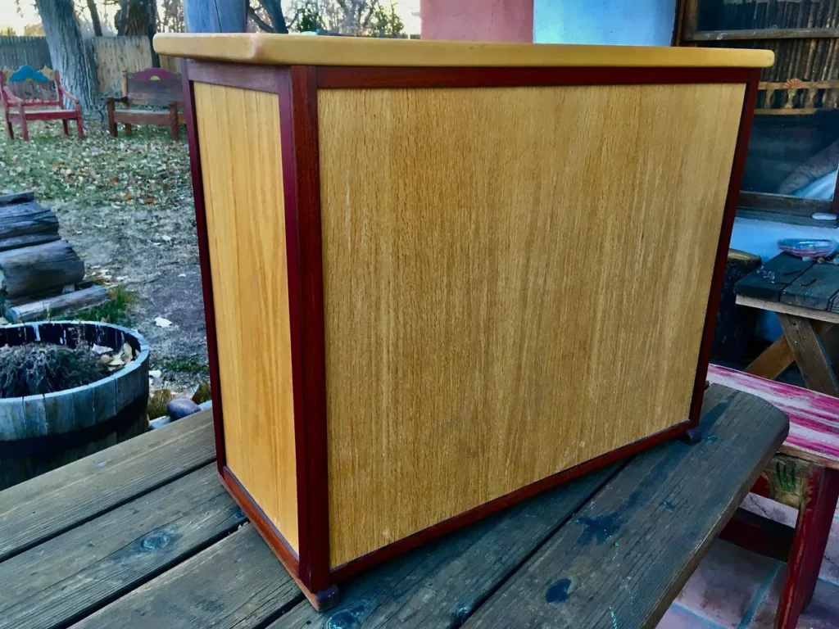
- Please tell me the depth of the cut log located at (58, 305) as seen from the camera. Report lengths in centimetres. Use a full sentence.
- In camera coordinates, the cut log located at (58, 305) has a depth of 415.1 cm.
